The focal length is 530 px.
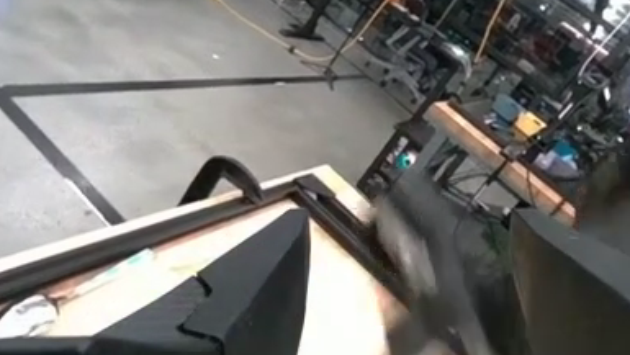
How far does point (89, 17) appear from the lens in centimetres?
295.8

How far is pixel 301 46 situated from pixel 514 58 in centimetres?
193.3

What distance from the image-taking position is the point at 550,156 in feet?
7.14

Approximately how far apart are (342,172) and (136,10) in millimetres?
1649

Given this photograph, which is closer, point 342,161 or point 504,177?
point 504,177

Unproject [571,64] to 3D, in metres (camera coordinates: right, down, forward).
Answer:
(2.328, -1.019, 4.548)

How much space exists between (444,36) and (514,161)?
2.80 m

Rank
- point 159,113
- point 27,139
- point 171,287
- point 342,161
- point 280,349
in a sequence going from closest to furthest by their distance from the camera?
1. point 280,349
2. point 171,287
3. point 27,139
4. point 159,113
5. point 342,161

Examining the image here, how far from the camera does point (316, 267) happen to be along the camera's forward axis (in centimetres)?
76.5

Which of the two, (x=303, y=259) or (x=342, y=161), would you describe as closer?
(x=303, y=259)

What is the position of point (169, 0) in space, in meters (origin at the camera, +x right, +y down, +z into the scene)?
(-1.038, -1.273, 3.827)

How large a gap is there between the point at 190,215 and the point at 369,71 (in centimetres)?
474.4

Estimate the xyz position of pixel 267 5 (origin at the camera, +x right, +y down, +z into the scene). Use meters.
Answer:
(-0.458, -1.689, 5.162)

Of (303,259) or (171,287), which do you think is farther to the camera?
(171,287)

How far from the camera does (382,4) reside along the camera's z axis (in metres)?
4.34

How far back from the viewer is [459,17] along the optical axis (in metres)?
4.71

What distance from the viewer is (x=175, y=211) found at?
0.68m

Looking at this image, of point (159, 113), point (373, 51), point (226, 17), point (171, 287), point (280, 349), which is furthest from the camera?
point (373, 51)

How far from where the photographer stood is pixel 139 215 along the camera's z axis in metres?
1.96

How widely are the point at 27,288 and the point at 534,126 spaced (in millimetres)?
2518

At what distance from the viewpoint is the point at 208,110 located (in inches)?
113.29

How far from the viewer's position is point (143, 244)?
607mm

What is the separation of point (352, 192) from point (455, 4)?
4170mm
